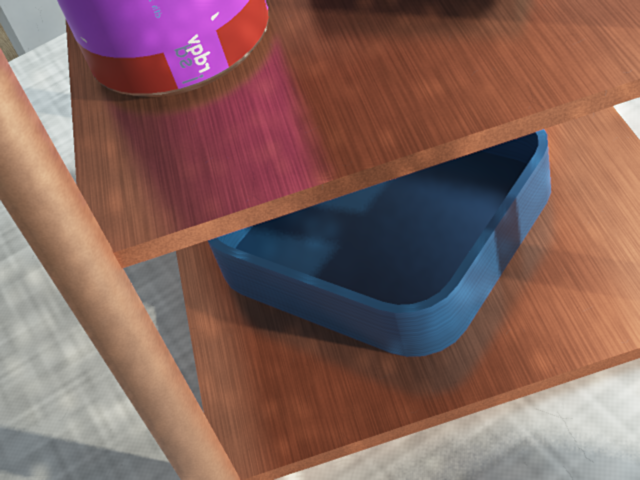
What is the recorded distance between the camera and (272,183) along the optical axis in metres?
0.309

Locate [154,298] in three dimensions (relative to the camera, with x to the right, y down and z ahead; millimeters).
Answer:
(-88, 31, 503)

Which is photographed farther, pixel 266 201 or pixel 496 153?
pixel 496 153

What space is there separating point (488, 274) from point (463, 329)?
28mm

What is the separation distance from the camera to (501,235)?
43.7 centimetres

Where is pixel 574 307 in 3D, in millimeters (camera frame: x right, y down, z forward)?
(115, 31, 429)

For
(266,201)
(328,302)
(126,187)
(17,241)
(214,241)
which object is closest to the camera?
(266,201)

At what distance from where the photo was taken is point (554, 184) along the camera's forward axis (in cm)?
48.4

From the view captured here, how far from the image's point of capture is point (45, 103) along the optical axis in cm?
65.6

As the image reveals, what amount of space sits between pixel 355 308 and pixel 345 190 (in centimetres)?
12.4

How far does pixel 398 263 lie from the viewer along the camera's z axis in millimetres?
467

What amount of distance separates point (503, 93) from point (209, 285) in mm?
223

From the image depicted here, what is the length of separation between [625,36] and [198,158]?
0.495 ft

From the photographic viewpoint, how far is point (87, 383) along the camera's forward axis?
47.2 cm

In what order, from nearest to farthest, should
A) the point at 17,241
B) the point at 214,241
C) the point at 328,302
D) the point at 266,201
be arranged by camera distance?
the point at 266,201, the point at 328,302, the point at 214,241, the point at 17,241

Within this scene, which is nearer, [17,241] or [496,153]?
[496,153]

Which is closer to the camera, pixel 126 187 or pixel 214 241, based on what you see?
pixel 126 187

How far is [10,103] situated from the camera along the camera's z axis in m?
0.251

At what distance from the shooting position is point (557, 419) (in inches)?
15.77

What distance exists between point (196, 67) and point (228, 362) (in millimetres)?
161

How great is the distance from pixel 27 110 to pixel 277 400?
0.697ft

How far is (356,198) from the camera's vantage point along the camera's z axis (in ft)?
1.657

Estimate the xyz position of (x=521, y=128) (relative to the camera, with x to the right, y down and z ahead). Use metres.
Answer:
(0.065, -0.036, 0.307)
